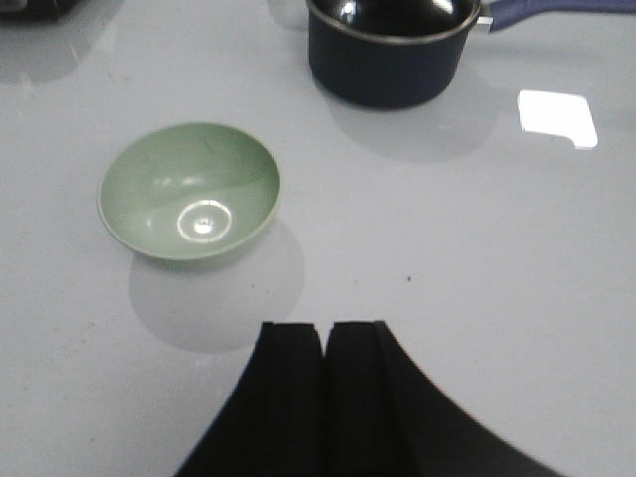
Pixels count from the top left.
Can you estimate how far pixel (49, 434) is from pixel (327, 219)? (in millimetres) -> 253 millimetres
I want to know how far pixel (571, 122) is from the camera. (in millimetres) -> 503 millimetres
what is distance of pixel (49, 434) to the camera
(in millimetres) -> 318 millimetres
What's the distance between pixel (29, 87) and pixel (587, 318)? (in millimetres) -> 558 millimetres
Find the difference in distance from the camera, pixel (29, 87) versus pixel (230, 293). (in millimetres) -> 123 millimetres
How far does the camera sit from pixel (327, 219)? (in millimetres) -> 423 millimetres
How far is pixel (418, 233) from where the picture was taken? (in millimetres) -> 419 millimetres
